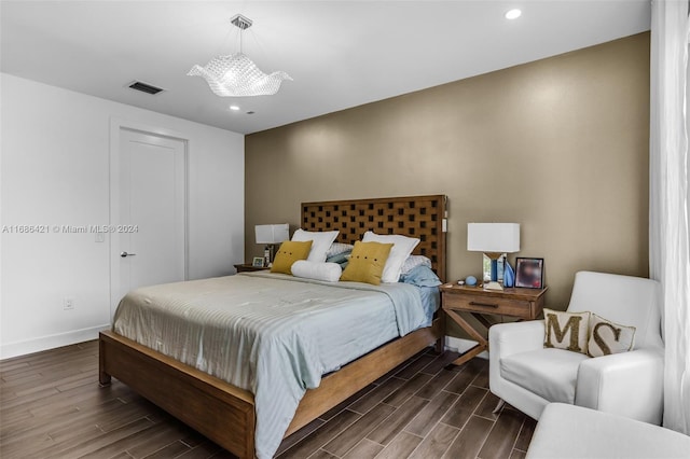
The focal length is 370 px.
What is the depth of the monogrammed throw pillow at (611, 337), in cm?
219.1
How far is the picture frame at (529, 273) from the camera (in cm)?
303.9
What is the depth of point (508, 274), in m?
3.068
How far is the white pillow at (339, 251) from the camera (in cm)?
400.8
